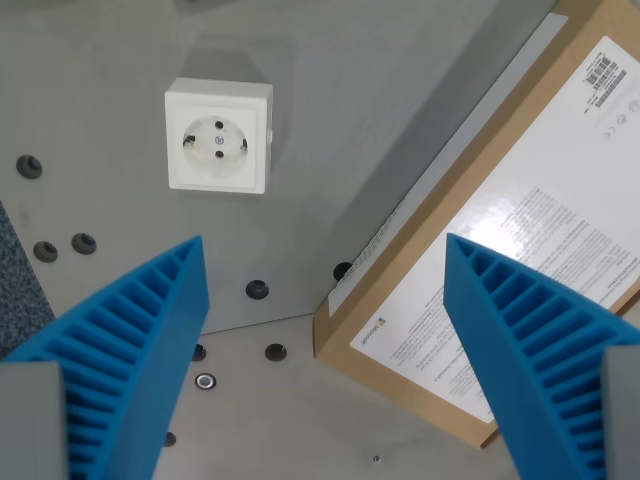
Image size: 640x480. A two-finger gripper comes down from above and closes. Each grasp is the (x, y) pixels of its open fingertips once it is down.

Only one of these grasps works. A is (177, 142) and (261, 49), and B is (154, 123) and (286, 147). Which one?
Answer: B

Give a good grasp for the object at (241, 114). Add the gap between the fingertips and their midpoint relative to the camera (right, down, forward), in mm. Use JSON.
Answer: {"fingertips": [[157, 129], [285, 138]], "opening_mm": 84, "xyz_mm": [-67, -75, 401]}

